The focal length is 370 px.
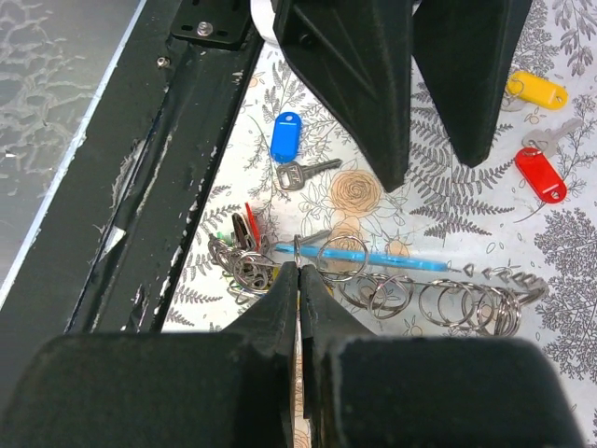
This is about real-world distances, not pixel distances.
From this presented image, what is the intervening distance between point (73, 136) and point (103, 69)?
7.1 centimetres

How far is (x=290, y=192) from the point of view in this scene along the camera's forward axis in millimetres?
288

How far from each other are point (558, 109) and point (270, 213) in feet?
0.815

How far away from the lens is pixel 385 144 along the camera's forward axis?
13.2 cm

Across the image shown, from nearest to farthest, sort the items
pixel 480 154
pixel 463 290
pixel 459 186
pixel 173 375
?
pixel 173 375 < pixel 480 154 < pixel 463 290 < pixel 459 186

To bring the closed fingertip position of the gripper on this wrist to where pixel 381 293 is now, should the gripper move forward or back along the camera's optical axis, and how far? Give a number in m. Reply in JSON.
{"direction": "forward", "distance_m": 0.113}

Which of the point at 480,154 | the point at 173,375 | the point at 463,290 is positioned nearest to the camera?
the point at 173,375

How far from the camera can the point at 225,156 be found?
0.302 m

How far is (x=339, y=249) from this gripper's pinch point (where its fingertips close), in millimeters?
127

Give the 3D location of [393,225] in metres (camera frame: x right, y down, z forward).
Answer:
(0.069, -0.002, 0.275)

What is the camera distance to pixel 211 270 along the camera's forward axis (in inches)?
10.82

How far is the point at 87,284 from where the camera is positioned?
0.903 feet

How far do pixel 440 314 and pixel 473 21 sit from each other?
0.184m

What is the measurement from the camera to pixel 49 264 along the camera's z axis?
0.281 m

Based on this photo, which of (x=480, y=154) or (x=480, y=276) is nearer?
(x=480, y=154)

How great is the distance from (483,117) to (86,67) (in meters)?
0.349

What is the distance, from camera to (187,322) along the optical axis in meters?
0.265

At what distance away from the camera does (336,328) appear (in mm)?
83

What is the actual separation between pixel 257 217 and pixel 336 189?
6.5 centimetres

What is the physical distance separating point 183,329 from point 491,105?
23.5 centimetres

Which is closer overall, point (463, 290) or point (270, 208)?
point (463, 290)

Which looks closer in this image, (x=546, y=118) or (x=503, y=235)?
(x=503, y=235)

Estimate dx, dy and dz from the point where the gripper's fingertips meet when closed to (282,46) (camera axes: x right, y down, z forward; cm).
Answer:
(-0.8, -9.6, 0.6)

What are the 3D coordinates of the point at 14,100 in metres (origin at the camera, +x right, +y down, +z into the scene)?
(-0.262, -0.117, 0.329)

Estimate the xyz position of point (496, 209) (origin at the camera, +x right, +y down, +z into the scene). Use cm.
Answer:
(14.7, -1.4, 27.3)

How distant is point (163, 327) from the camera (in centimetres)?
26.5

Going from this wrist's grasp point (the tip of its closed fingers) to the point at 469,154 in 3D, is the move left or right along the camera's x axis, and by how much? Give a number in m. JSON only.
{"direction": "right", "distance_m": 0.074}
